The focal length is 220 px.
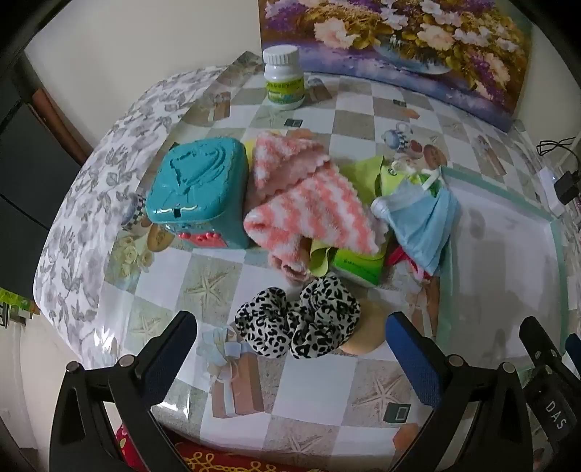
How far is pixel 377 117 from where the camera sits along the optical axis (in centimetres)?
28.8

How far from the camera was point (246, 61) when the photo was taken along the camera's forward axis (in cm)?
38.2

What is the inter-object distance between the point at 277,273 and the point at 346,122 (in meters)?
0.24

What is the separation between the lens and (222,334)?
194 millimetres

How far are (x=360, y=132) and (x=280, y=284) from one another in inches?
9.39

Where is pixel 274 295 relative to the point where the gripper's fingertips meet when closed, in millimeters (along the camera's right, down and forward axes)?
(-12, 2, 45)

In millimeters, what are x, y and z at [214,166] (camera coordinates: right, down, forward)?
(-57, -62, 153)

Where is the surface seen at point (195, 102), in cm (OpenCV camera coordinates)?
(-16.6, -25.9, 30.6)

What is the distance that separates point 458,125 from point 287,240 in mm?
407

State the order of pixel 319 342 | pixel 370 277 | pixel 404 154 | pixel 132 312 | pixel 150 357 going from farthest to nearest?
pixel 404 154 > pixel 132 312 > pixel 370 277 > pixel 319 342 > pixel 150 357

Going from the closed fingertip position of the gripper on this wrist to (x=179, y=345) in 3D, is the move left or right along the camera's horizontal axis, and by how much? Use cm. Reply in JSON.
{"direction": "left", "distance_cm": 5.0}

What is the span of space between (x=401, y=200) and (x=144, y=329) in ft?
0.97

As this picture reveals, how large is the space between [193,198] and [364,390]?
8.36 inches

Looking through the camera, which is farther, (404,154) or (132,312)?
(404,154)

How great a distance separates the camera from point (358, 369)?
17.1cm

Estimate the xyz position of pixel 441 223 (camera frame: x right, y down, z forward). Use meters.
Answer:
(0.131, -0.023, 0.160)

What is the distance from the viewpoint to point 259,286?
0.685 ft

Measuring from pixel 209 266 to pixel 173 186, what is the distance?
9.7 cm

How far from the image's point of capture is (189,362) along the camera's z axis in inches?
7.23

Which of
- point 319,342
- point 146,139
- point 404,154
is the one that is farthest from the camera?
point 146,139

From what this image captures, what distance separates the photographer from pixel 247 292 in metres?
0.21

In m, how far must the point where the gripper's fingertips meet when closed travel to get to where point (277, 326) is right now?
0.04

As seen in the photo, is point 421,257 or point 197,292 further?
point 197,292

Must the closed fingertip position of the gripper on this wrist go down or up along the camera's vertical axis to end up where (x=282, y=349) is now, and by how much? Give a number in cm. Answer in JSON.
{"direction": "down", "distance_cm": 3.9}

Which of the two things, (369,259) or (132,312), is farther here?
(132,312)

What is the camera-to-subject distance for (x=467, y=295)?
0.18 meters

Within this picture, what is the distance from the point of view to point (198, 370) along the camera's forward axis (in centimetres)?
18.0
